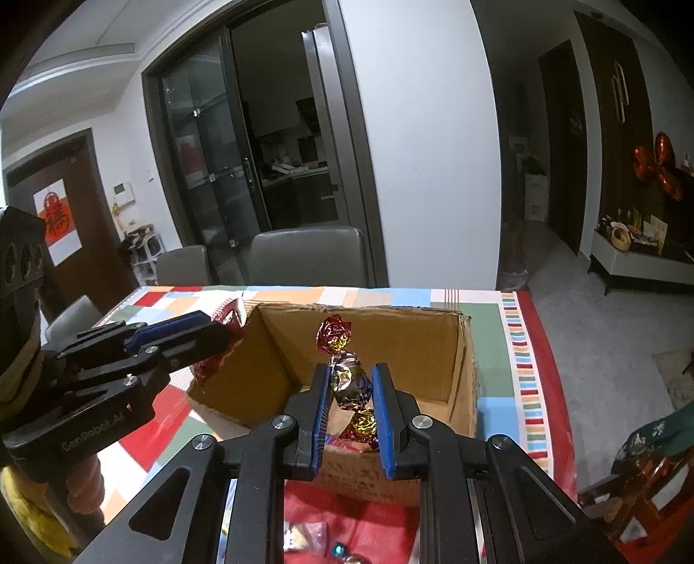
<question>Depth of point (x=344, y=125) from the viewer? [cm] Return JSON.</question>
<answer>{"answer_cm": 114.3}</answer>
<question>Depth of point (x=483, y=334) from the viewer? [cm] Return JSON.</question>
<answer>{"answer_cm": 40.2}</answer>
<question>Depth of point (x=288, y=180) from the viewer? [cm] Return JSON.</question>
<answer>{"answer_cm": 323.1}</answer>
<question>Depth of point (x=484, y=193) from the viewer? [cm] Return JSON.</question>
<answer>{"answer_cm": 104.3}</answer>
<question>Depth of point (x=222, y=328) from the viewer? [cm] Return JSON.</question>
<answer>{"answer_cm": 13.6}</answer>
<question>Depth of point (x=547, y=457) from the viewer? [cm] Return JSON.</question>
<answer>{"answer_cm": 20.4}</answer>
